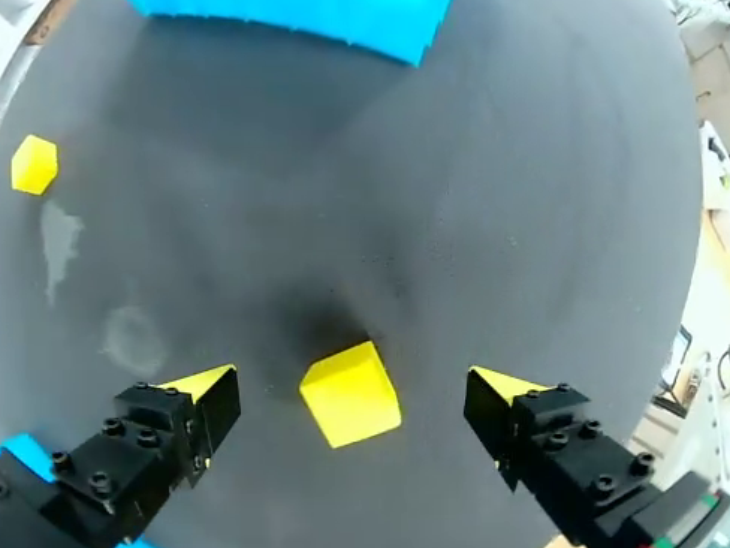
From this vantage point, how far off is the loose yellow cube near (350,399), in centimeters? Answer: 11.0 cm
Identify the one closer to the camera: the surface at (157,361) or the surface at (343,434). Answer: The surface at (343,434)
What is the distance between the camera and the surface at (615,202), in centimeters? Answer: 14.4 cm
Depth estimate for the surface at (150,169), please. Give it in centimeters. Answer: 14.0 cm
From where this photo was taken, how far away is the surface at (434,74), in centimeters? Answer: 14.1 cm
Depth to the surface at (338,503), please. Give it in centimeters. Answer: 14.4 cm
